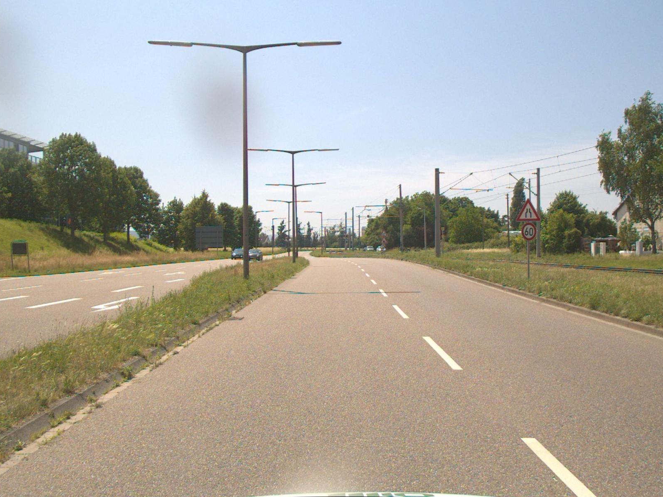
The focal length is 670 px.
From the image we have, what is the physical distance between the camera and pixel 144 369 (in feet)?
27.1

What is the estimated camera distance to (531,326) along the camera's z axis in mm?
12297

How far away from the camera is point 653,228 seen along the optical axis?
5319 cm

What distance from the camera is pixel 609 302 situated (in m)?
13.9

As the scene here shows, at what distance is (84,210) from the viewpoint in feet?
225

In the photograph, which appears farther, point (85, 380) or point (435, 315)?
point (435, 315)

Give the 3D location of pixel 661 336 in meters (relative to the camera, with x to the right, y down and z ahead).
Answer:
(5.45, 1.39, 10.97)

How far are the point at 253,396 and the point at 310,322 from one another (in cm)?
645

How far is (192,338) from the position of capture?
36.1 ft

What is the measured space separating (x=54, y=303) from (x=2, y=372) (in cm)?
1123

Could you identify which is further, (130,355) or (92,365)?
(130,355)

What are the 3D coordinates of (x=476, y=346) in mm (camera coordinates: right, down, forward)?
(2162, 1390, 9913)

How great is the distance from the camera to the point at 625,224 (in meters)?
63.2

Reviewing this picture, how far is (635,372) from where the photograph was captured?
799 cm

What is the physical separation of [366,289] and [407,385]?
15036 mm

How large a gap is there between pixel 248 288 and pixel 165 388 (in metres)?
13.6

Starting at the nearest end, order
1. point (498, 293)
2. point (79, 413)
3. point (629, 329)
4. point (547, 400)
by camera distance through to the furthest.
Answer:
point (79, 413)
point (547, 400)
point (629, 329)
point (498, 293)

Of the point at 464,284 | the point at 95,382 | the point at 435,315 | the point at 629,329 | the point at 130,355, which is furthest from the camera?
the point at 464,284

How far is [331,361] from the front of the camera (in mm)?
8671

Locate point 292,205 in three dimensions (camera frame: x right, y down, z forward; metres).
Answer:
(-3.11, -3.29, 53.84)

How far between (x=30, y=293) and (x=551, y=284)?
52.2 feet

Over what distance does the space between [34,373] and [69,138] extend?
67.7 metres

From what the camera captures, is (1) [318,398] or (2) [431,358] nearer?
(1) [318,398]
